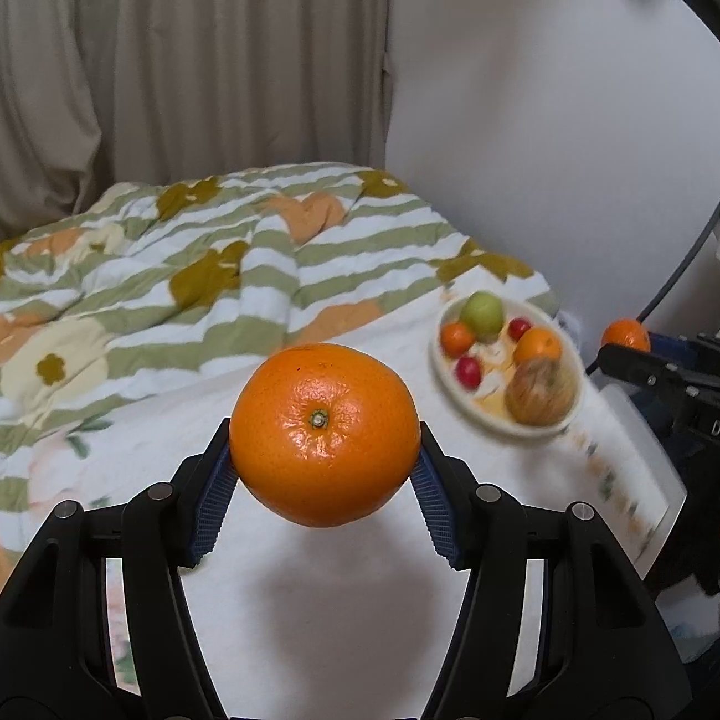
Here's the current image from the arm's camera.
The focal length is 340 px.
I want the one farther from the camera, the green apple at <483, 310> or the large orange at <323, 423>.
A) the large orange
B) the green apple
B)
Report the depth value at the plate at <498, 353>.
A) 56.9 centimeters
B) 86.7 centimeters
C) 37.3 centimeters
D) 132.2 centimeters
C)
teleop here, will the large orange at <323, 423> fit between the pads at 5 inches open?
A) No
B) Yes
B)
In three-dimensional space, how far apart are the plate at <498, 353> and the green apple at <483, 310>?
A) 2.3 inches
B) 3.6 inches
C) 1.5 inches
A)
